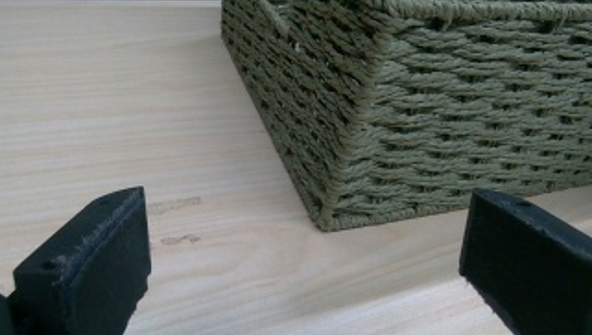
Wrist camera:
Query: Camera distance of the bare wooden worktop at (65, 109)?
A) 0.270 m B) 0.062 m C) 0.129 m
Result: A
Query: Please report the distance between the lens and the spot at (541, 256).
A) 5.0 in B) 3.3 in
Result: B
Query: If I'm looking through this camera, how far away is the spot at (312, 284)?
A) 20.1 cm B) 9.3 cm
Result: A
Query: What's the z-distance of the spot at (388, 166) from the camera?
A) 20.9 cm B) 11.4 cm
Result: A
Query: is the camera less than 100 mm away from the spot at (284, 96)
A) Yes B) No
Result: B
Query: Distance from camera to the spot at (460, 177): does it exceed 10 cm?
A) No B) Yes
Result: B
